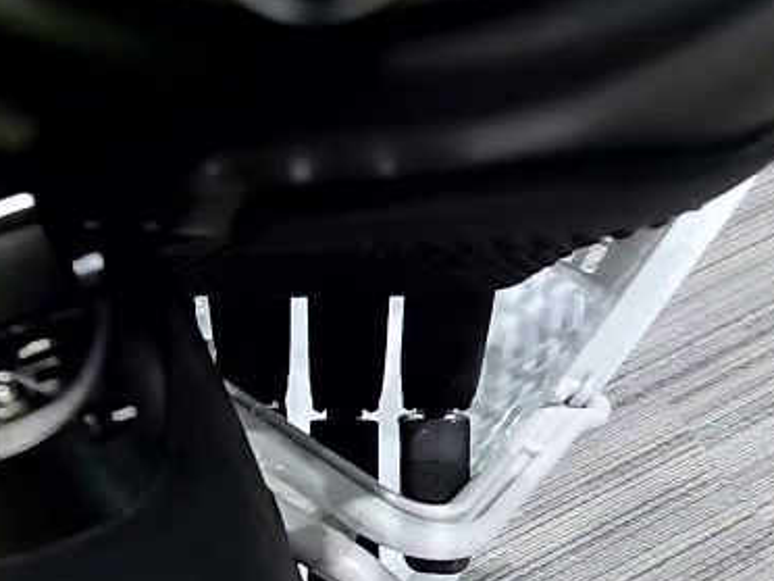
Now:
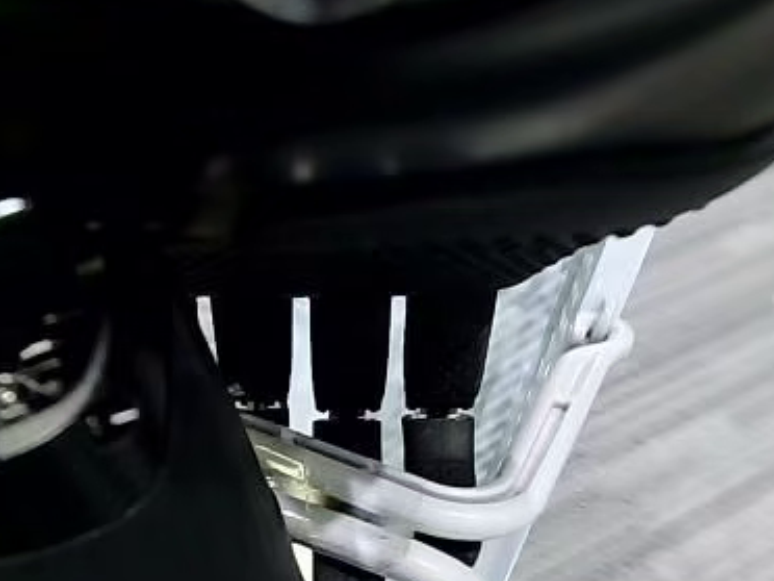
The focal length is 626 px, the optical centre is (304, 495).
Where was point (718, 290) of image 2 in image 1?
out of view
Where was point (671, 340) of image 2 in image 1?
out of view
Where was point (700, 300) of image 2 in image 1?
out of view
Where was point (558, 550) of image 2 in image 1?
[648, 541]
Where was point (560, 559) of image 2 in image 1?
[650, 550]
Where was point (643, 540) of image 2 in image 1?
[745, 528]
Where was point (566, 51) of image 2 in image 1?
on the gripper
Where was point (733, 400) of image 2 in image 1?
out of view
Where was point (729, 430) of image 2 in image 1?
out of view
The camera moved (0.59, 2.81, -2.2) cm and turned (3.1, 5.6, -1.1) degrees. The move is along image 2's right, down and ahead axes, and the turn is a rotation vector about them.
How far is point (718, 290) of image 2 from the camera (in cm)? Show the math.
Match in image 1: out of view, so can't triangulate
Estimated depth ≈ 85.7 cm
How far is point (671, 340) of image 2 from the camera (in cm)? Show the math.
Match in image 1: out of view, so can't triangulate
Estimated depth ≈ 82.1 cm
